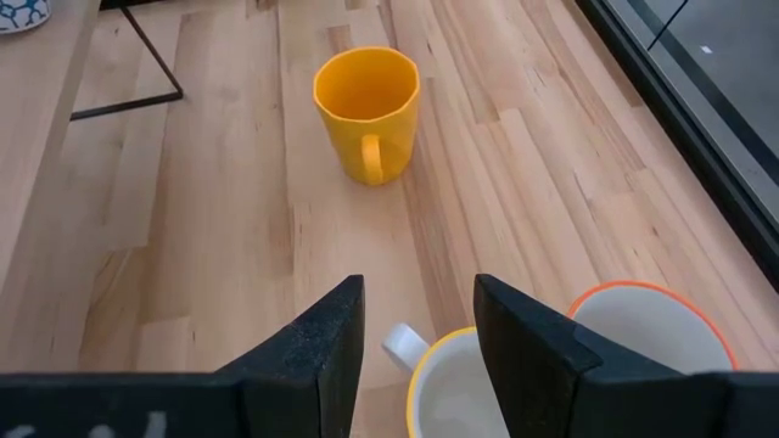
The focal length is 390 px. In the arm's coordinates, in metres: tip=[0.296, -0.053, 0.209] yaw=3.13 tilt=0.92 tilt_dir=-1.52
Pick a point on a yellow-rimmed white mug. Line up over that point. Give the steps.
Yellow-rimmed white mug: pixel (453, 409)
Going straight down, the gripper lands at: (426, 370)
Error right in the image ≈ 0.016 m
Error up in the image ≈ -0.012 m
Image right, in the arm's axes = (cos(yaw), sin(yaw)) = (cos(3.13), sin(3.13)) = (-1.000, 0.012)
Image up, in the arm's axes = (-sin(yaw), cos(yaw)) = (-0.012, -1.000)
Move = error right × image right + error up × image up = 0.016 × (-1.000, 0.012) + (-0.012) × (-0.012, -1.000) = (-0.016, 0.012) m
Target = tip + move = (0.296, -0.053) + (-0.016, 0.012) = (0.280, -0.041) m
Length of the move = √((-0.016)² + 0.012²) = 0.02000 m
Lined up already (within 0.02 m)? 0.02000 ≥ 0.02, so no
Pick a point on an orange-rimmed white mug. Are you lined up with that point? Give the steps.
Orange-rimmed white mug: pixel (634, 312)
Going straight down, the gripper lands at: (426, 370)
Error right in the image ≈ 0.121 m
Error up in the image ≈ 0.033 m
Image right, in the arm's axes = (cos(yaw), sin(yaw)) = (cos(3.13), sin(3.13)) = (-1.000, 0.012)
Image up, in the arm's axes = (-sin(yaw), cos(yaw)) = (-0.012, -1.000)
Move = error right × image right + error up × image up = 0.121 × (-1.000, 0.012) + 0.033 × (-0.012, -1.000) = (-0.121, -0.032) m
Target = tip + move = (0.296, -0.053) + (-0.121, -0.032) = (0.175, -0.085) m
Length of the move = √((-0.121)² + (-0.032)²) = 0.125 m
Lined up (within 0.02 m)? 0.125 ≥ 0.02, so no
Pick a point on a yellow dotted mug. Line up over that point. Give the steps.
Yellow dotted mug: pixel (366, 80)
Going straight down, the gripper lands at: (426, 370)
Error right in the image ≈ -0.044 m
Error up in the image ≈ 0.258 m
Image right, in the arm's axes = (cos(yaw), sin(yaw)) = (cos(3.13), sin(3.13)) = (-1.000, 0.012)
Image up, in the arm's axes = (-sin(yaw), cos(yaw)) = (-0.012, -1.000)
Move = error right × image right + error up × image up = -0.044 × (-1.000, 0.012) + 0.258 × (-0.012, -1.000) = (0.041, -0.259) m
Target = tip + move = (0.296, -0.053) + (0.041, -0.259) = (0.337, -0.312) m
Length of the move = √(0.041² + (-0.259)²) = 0.262 m
Lined up already (within 0.02 m)? 0.262 ≥ 0.02, so no
